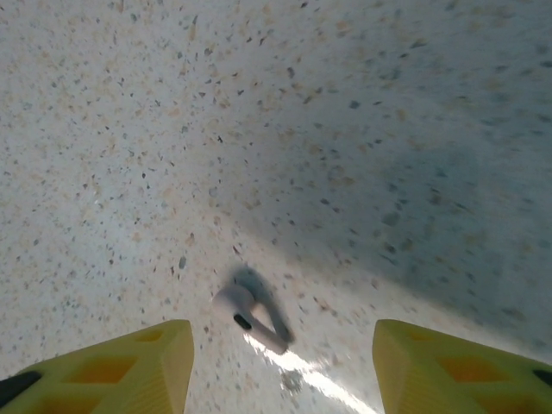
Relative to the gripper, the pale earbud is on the left.
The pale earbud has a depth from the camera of 12.2 cm.
